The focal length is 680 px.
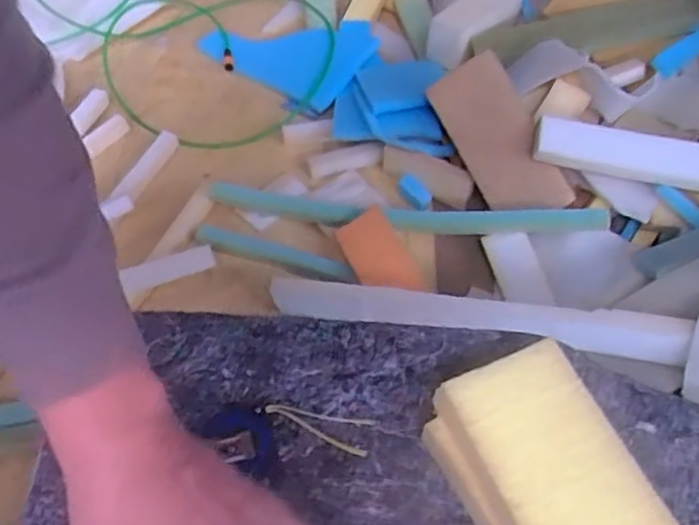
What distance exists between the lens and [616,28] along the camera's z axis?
132.6cm

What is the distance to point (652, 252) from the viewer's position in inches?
47.76

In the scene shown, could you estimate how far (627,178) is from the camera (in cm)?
118.9

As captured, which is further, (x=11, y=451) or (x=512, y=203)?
(x=512, y=203)

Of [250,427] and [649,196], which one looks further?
[649,196]

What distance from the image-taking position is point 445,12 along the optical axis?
1.430 m

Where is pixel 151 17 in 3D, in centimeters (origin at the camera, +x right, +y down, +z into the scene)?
(-49.6, -61.3, 171.1)

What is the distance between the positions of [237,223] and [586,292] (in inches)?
26.91

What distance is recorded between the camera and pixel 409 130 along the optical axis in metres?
1.359

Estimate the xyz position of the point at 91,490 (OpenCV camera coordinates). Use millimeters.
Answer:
(-124, 109, 327)

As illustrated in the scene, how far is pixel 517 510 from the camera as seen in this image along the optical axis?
376 mm

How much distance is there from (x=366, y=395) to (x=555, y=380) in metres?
0.136

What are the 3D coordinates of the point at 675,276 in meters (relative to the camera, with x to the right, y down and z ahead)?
(0.535, 0.022, 1.120)

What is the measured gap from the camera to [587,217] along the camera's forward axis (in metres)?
1.182

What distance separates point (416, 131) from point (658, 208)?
0.466m

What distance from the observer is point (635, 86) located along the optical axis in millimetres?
1291

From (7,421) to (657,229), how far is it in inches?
45.72

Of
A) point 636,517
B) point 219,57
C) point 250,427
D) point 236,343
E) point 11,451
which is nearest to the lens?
point 636,517

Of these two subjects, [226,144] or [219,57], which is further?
[219,57]

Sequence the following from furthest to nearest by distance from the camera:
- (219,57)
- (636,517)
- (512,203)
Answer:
(219,57) → (512,203) → (636,517)

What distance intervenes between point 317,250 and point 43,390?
100.6cm

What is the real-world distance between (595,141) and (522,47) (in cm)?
22.6

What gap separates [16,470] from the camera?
1129mm
